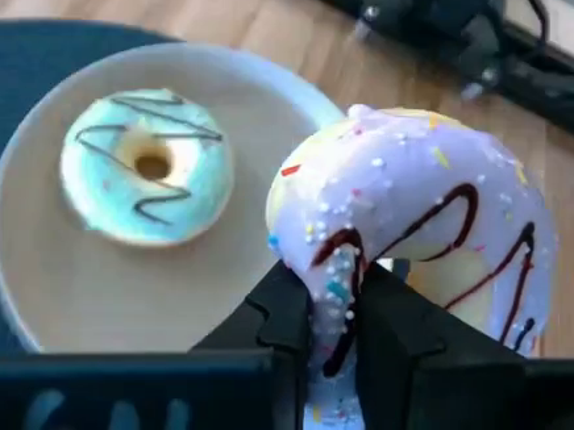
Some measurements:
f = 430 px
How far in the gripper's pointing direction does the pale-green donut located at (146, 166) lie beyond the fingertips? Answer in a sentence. The along-axis distance from the fingertips to the pale-green donut located at (146, 166) works out to 11.5 cm.
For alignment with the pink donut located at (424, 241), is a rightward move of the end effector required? yep
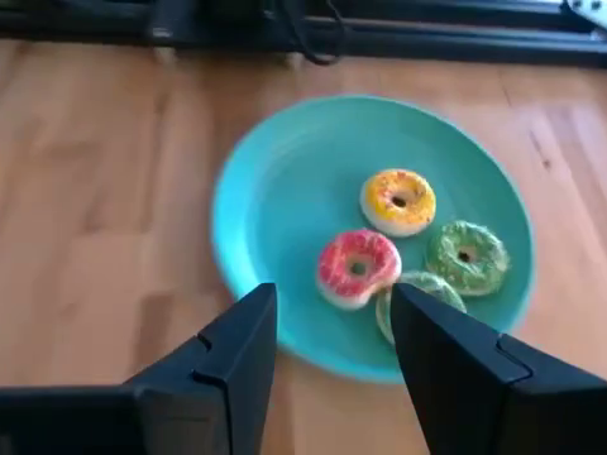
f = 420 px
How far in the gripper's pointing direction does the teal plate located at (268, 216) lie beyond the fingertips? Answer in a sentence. The along-axis distance from the fingertips to the teal plate located at (268, 216) works out to 14.9 cm.
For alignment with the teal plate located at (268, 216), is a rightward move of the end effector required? nope
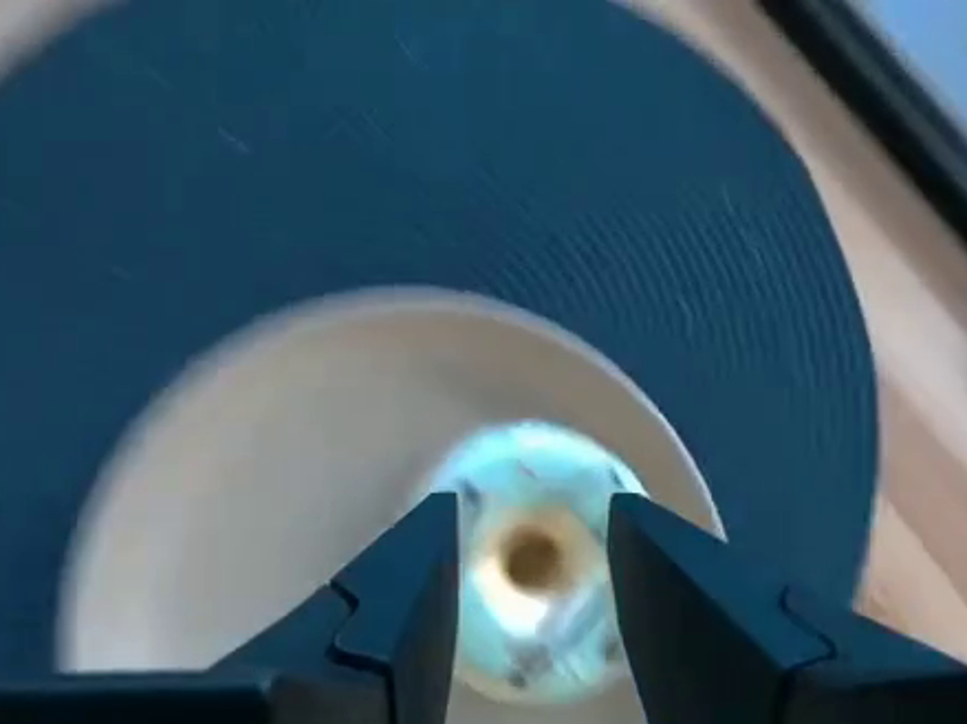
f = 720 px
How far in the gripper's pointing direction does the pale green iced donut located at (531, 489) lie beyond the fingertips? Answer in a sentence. The along-axis distance from the fingertips to the pale green iced donut works out to 9.2 cm.
